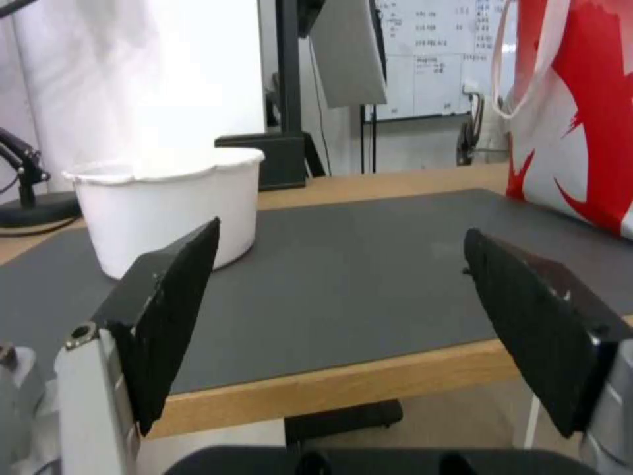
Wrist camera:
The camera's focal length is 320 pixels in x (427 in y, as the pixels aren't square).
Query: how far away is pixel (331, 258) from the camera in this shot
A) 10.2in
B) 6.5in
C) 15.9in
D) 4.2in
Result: C)
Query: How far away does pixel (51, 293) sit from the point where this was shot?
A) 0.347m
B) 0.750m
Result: A)
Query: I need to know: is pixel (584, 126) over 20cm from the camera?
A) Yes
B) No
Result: A)
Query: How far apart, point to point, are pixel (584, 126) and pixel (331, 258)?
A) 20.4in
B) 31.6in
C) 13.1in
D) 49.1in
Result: C)
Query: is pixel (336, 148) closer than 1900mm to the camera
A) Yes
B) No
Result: B)
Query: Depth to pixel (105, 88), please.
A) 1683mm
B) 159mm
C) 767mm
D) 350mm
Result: C)
